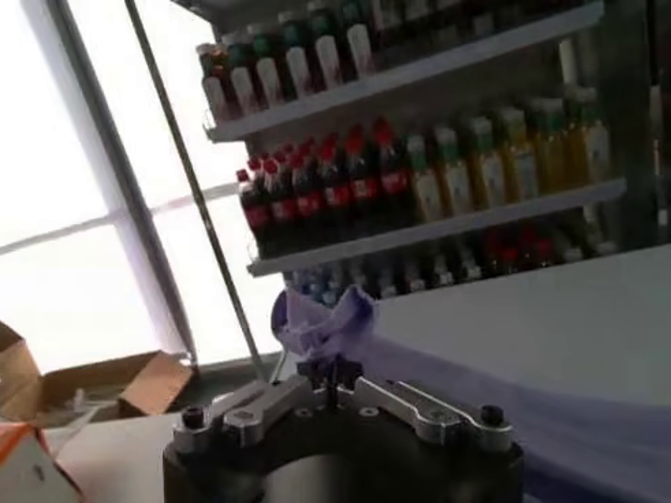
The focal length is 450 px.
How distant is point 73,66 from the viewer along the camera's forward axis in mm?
1612

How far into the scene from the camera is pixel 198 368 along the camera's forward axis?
2.131 m

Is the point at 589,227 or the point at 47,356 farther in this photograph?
the point at 47,356

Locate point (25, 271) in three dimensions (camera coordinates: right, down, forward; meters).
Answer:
(-1.459, 0.093, 1.987)

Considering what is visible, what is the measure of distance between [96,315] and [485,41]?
77.87 inches

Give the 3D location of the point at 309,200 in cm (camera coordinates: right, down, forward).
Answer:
(-6.6, -12.5, 109.9)

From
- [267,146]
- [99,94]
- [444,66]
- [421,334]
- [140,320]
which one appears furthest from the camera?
[140,320]

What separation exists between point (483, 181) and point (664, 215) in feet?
1.149

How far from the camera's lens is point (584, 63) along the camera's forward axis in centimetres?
115.8

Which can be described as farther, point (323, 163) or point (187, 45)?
point (187, 45)

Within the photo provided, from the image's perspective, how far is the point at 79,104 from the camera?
1.692 m

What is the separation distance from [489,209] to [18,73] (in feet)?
5.917

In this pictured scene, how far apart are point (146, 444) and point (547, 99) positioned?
1.032 m

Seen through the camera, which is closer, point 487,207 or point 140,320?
point 487,207

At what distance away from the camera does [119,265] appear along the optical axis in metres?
1.961

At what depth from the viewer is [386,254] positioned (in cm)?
135.0

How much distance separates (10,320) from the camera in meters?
2.093

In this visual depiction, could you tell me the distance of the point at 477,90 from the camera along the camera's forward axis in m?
1.282

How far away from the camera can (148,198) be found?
5.996ft

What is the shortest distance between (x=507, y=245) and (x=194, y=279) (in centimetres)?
134.2

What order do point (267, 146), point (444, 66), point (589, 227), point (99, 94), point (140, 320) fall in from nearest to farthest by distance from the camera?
1. point (444, 66)
2. point (589, 227)
3. point (267, 146)
4. point (99, 94)
5. point (140, 320)

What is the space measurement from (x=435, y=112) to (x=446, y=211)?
0.373 meters

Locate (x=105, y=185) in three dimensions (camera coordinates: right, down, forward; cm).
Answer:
(-97.1, -27.9, 181.9)
